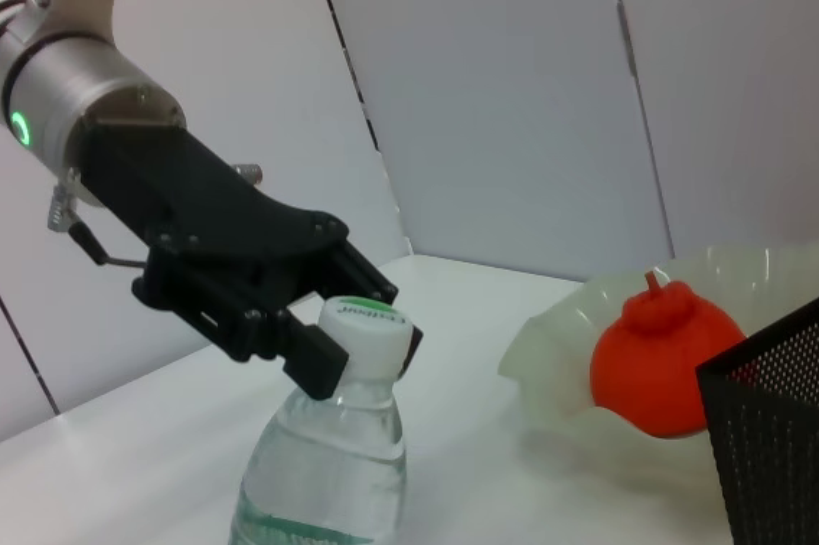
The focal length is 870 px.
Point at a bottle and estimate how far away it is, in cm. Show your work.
Position in the image: (322, 488)
Endpoints: (243, 477), (400, 511)
Span in the image = sqrt((400 - 243)^2 + (511 - 477)^2) = 161 px
True span: about 5.7 cm
Distance = focal length * true span / span in the image = 870 * 5.7 / 161 = 30.8 cm
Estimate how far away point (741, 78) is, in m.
0.52
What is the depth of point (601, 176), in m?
0.66
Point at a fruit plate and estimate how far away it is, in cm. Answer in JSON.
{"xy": [757, 286], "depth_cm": 53.2}
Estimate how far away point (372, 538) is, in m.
0.31
